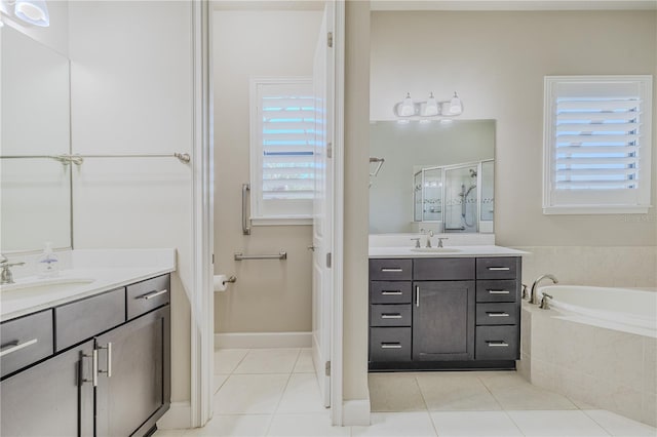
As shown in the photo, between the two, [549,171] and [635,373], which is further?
[549,171]

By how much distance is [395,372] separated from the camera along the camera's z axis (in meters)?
2.52

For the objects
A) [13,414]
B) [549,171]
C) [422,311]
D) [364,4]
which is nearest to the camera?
[13,414]

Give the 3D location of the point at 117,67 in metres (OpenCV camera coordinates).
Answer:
(-1.11, -0.80, 1.77)

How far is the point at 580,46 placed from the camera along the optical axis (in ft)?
9.90

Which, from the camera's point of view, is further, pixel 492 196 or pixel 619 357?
pixel 492 196

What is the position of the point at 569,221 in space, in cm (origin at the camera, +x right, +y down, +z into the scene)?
(218, 2, 304)

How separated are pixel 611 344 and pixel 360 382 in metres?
1.53

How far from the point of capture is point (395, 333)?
2.47 m

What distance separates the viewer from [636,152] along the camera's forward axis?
303 centimetres

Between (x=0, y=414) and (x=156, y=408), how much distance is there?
82cm

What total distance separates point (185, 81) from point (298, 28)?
1.53 metres

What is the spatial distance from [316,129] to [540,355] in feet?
7.19

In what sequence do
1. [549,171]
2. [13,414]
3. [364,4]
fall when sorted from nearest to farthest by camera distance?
[13,414] → [364,4] → [549,171]

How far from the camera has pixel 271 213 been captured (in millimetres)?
2932

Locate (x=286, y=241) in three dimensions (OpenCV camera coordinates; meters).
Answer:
(-0.37, 0.20, 2.95)

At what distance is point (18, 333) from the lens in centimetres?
101

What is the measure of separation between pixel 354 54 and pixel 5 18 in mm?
1639

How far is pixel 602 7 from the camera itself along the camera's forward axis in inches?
117

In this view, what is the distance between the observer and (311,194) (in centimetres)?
291

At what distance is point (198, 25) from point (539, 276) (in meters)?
3.23

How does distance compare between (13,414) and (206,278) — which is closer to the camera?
(13,414)

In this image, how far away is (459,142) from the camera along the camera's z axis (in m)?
3.02
